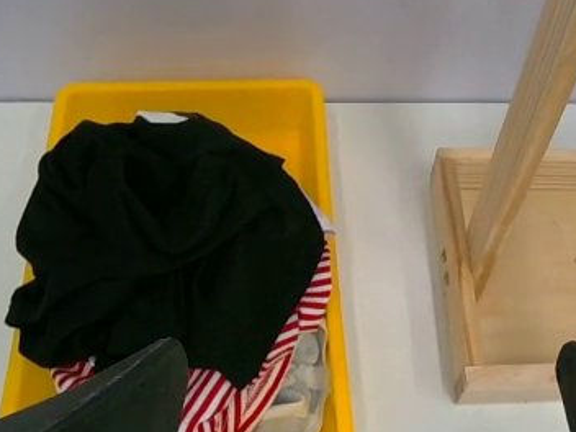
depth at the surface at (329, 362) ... 490 mm
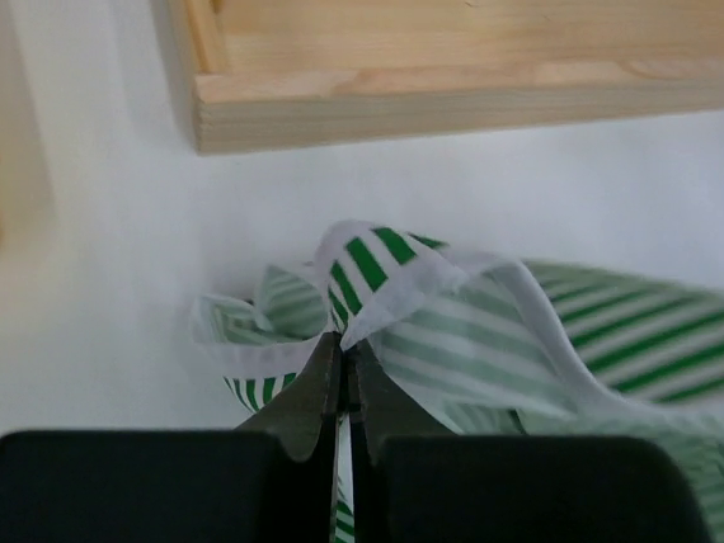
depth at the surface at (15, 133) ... 254 mm
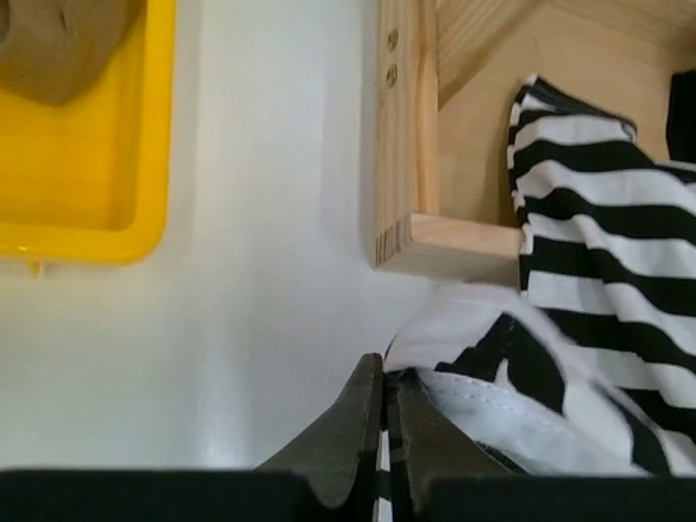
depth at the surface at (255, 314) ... 302 mm
